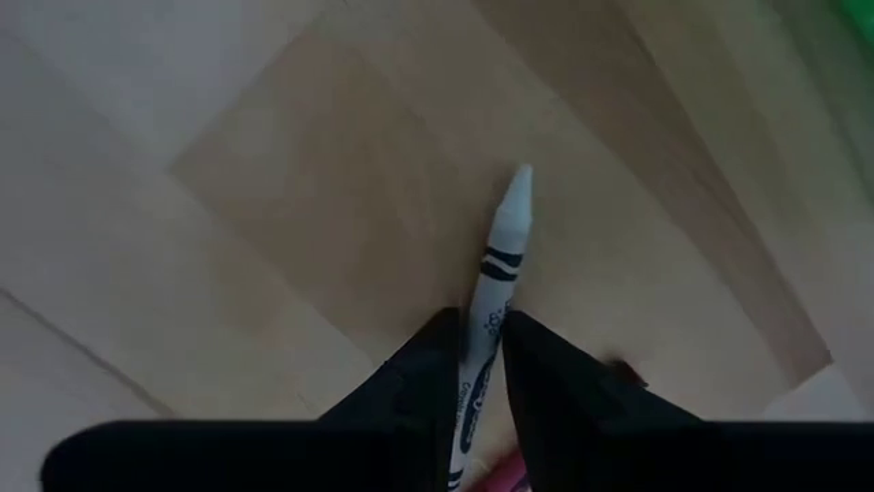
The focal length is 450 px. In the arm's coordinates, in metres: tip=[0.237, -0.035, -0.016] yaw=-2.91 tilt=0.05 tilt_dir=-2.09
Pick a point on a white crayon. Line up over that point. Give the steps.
White crayon: pixel (511, 224)
Spot straight below the gripper: (484, 324)
Gap right in the image: about 0.004 m
Gap up in the image: about 0.027 m
Image right, in the arm's axes = (cos(yaw), sin(yaw)) = (cos(-2.91), sin(-2.91)) = (-0.973, -0.230)
Image up, in the arm's axes = (-sin(yaw), cos(yaw)) = (0.230, -0.973)
Move = gap right * image right + gap up * image up = 0.004 * (-0.973, -0.230) + 0.027 * (0.230, -0.973) = (0.002, -0.027) m
Goal = tip + move = (0.237, -0.035) + (0.002, -0.027) = (0.239, -0.062) m
Length of the move = sqrt(0.002^2 + (-0.027)^2) = 0.027 m
Lined up already (within 0.02 m)? 0.027 >= 0.02, so no
